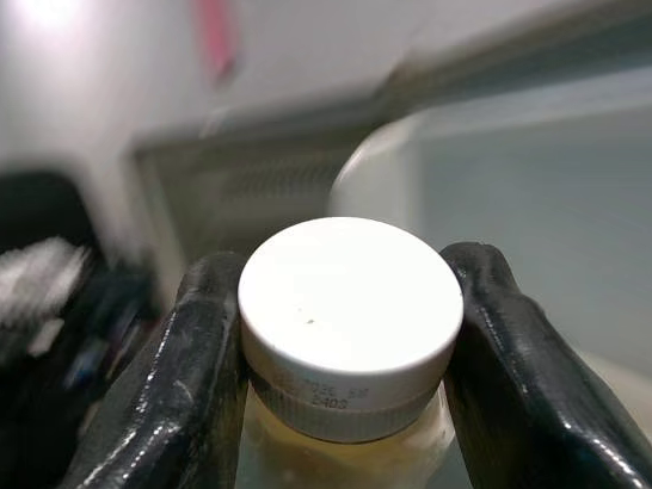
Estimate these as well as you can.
Find the distance between point 194,270 and the camera.
Answer: 3.4 in.
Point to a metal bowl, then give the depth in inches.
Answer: I don't see any metal bowl in this image.
What's the range from the camera to point 360,364?
Answer: About 2.6 in from the camera.
What's the distance to the white cap @ 349,291 from the camera position?
Answer: I'd say 3.0 in.
